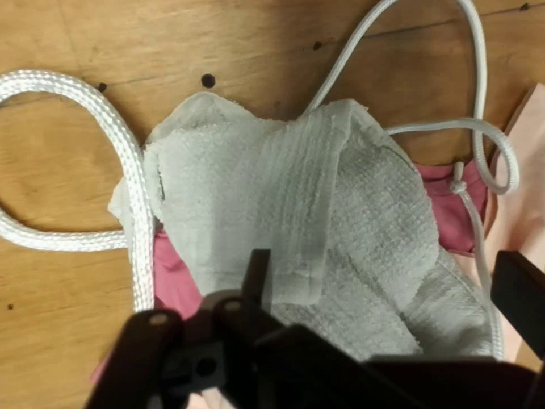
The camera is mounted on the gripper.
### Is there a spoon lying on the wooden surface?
No, there isn't.

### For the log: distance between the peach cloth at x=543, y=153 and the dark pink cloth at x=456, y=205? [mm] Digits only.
76

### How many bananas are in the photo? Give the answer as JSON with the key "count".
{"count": 0}

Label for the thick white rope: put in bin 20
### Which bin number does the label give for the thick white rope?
The label says the thick white rope goes in bin 20.

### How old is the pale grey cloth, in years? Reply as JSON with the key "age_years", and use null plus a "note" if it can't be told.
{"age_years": null, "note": "The photo can't show how old the cloth is."}

